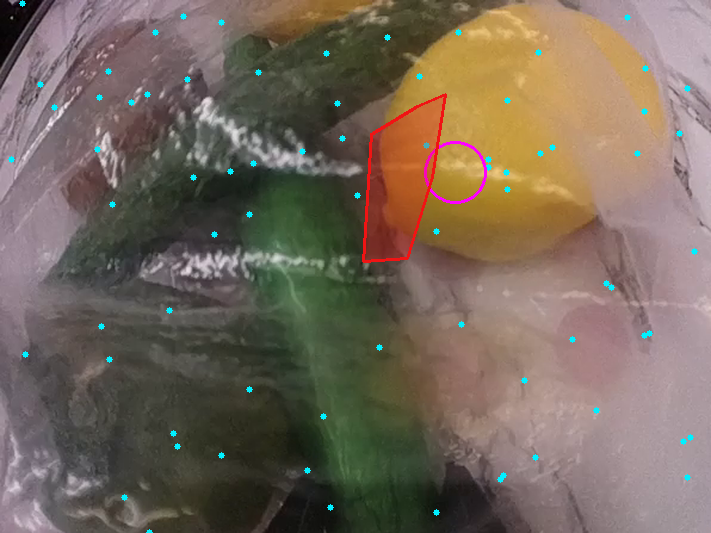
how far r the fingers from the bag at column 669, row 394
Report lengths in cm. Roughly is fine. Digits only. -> 9
